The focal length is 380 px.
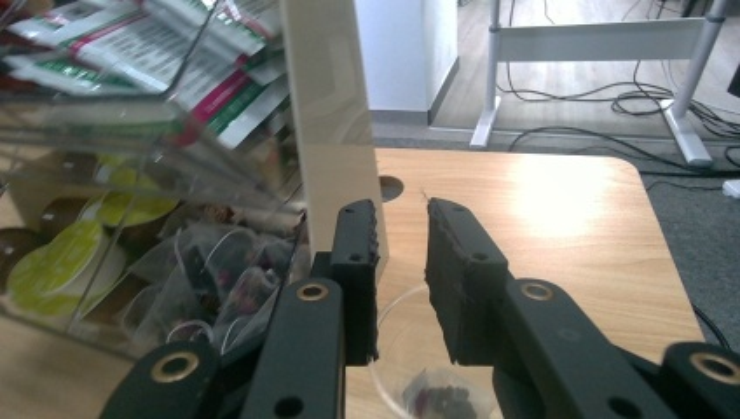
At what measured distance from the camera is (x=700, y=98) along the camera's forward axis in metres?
1.744

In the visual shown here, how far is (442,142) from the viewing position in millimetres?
1743

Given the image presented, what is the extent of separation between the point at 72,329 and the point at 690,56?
200.7 centimetres

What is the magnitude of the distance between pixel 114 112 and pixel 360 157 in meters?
0.137

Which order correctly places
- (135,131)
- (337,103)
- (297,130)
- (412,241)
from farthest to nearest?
(412,241)
(337,103)
(297,130)
(135,131)

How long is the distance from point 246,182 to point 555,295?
13.8 centimetres

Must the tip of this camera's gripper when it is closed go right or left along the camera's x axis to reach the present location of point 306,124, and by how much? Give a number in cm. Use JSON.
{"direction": "left", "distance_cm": 3.8}

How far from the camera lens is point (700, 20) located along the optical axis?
1388 mm

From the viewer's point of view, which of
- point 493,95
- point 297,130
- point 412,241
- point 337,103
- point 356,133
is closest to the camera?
point 297,130

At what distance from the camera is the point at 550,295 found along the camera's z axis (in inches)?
2.78

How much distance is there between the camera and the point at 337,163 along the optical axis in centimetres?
21.2

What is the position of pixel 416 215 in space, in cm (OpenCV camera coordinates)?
(4.5, 0.6, 36.8)

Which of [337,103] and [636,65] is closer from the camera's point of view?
[337,103]

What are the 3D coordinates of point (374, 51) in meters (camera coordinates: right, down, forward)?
(0.024, -0.745, 1.792)

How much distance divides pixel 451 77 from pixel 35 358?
2265 mm

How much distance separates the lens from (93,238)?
0.240 m

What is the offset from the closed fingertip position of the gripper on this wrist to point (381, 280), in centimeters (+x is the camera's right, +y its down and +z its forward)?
(0.1, 5.2, 19.8)

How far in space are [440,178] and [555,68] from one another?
2.141m

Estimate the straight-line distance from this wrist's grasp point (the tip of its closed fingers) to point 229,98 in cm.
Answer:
9.4

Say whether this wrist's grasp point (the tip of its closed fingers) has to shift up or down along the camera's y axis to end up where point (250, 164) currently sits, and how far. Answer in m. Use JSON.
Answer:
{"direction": "up", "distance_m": 0.025}

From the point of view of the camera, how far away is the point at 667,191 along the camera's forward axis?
4.295 ft

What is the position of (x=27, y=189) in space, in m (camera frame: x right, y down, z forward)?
(-0.263, -0.015, 0.289)

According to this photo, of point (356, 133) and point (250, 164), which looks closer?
point (250, 164)

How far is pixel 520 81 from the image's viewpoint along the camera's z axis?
2083 millimetres

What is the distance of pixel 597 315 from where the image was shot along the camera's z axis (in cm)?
25.9

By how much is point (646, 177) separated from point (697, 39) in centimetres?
57.0

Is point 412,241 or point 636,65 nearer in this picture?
point 412,241
